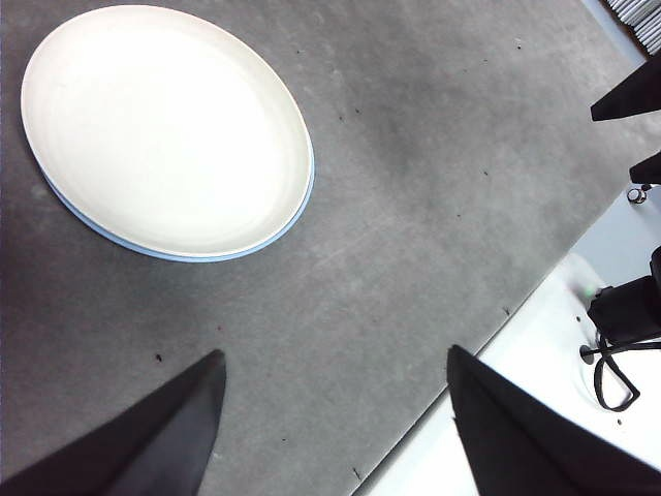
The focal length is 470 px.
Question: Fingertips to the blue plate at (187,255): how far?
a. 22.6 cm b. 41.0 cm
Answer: a

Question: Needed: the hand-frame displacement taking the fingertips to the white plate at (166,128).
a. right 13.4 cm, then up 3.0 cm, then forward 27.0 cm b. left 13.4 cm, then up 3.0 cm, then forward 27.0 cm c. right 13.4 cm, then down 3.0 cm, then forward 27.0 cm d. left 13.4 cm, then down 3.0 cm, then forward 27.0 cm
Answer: b

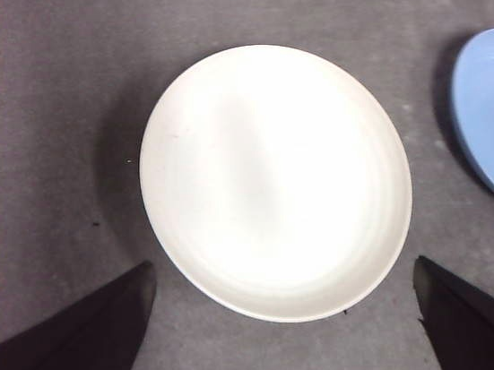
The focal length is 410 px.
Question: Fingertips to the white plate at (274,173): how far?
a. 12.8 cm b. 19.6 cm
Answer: b

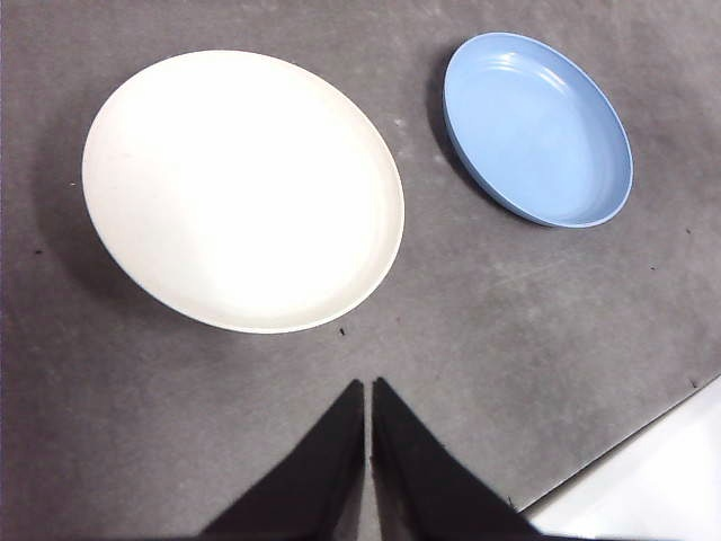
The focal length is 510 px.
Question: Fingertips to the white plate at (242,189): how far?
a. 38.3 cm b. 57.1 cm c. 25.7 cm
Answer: c

